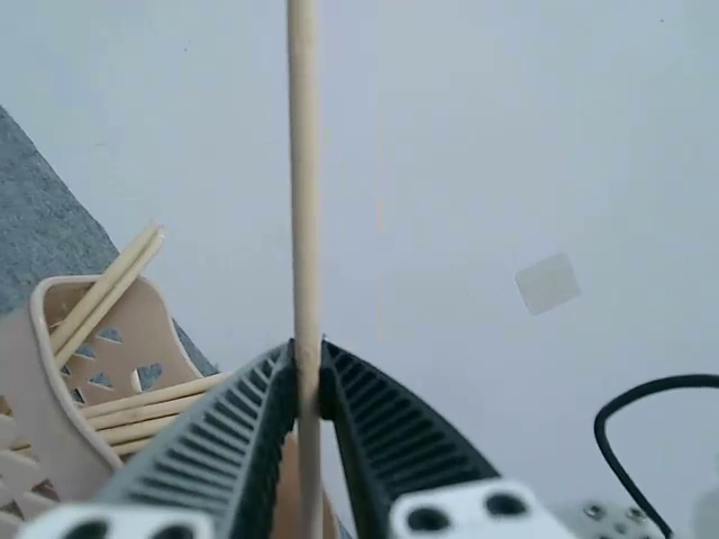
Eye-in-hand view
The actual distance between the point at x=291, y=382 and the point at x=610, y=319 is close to 53 cm.
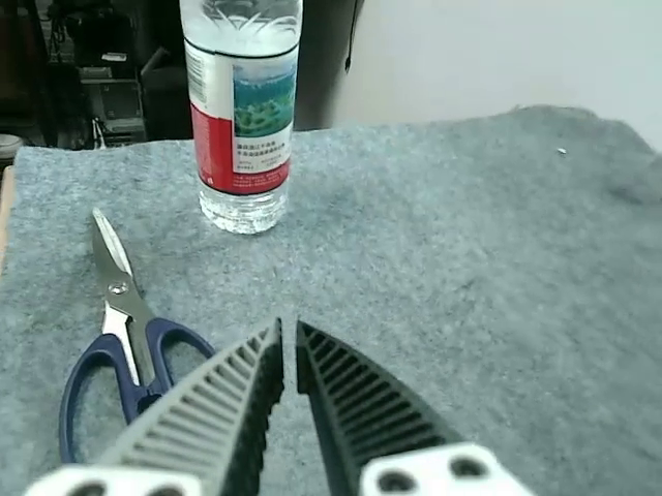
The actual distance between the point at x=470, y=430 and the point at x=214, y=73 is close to 18 cm.
